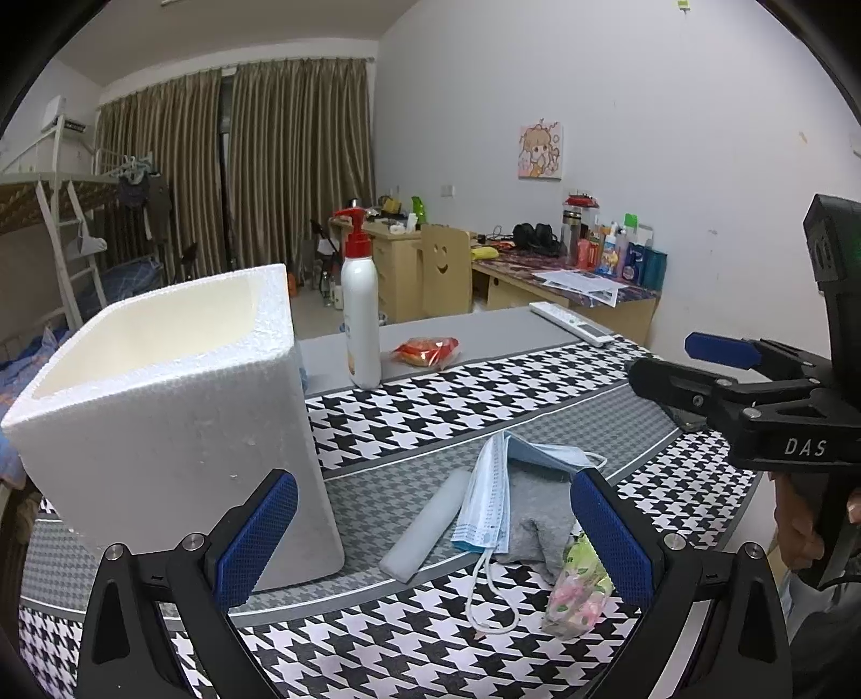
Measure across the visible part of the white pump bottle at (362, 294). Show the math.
Physical span ~ 3.6 cm
Edge pixels: (342, 296), (378, 293)
Span in the image = sqrt((378 - 342)**2 + (296 - 293)**2) = 36 px
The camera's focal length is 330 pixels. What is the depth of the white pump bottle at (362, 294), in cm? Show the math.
Distance = focal length * physical span / span in the image = 330 * 3.6 / 36 = 33.0 cm
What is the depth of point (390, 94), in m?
2.33
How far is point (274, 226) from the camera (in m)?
2.91
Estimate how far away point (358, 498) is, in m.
0.23
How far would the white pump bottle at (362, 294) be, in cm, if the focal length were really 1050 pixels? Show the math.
Distance = focal length * physical span / span in the image = 1050 * 3.6 / 36 = 105.0 cm
